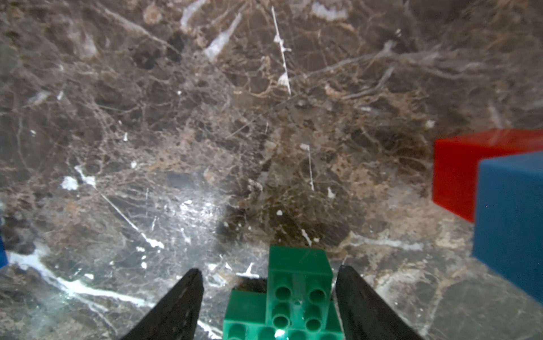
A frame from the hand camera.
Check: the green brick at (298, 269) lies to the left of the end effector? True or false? False
